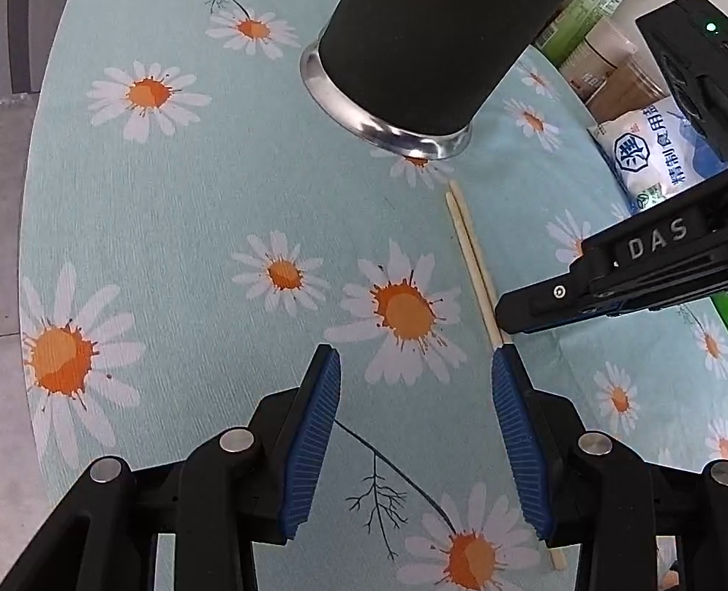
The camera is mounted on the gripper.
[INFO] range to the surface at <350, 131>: 0.235 m
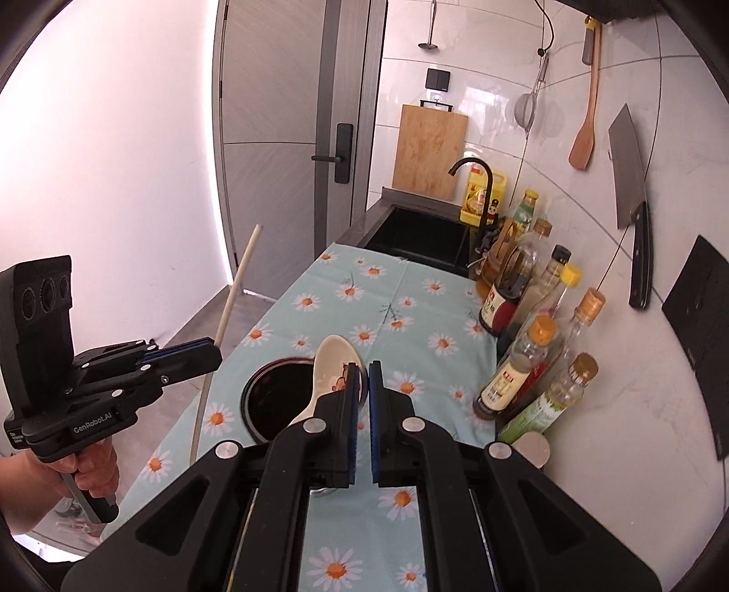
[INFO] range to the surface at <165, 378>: 0.130 m
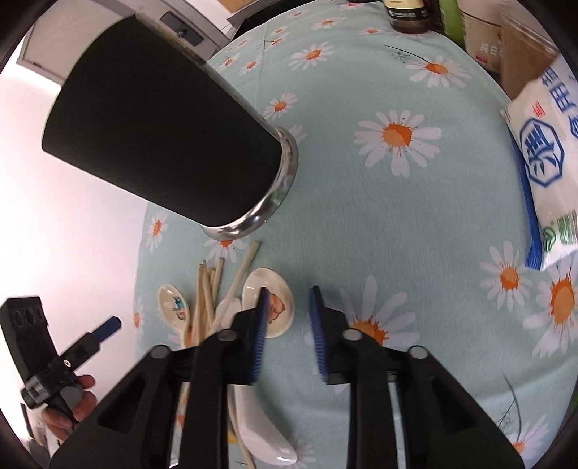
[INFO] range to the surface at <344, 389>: 0.103 m
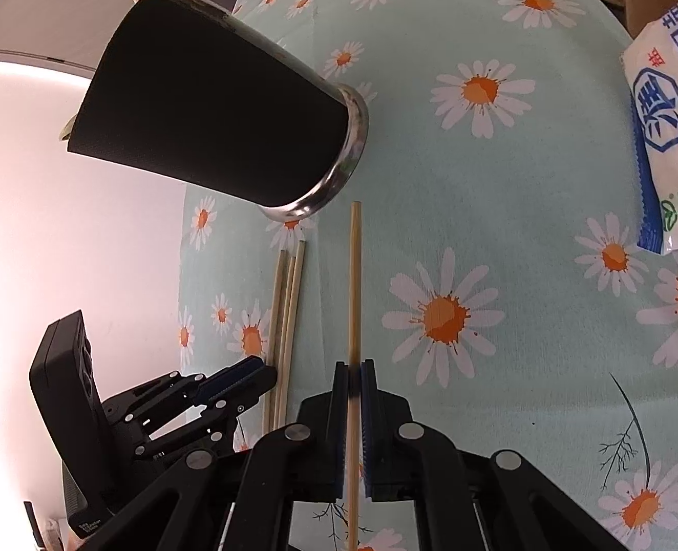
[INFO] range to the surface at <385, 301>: 0.173 m
